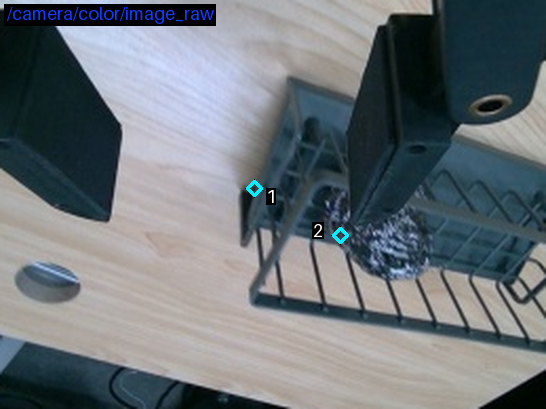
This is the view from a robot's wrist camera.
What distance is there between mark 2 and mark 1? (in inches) 4.0 inches
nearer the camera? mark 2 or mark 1 mark 2
